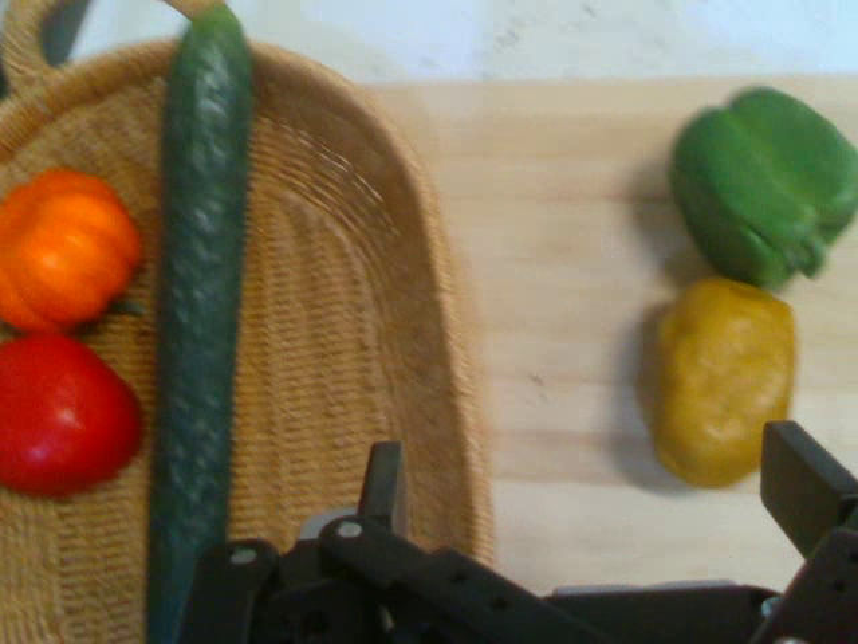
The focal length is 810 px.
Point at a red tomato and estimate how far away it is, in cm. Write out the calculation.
Position in the image: (59, 417)
Edge pixels: (71, 338), (71, 494)
Size in the image = 494 - 338 = 156 px
True size ≈ 6.9 cm
Distance from the camera = focal length · true size / size in the image = 810 · 6.9 / 156 = 35.8 cm
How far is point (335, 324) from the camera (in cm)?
40.2
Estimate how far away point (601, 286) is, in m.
0.398
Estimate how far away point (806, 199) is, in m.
0.335
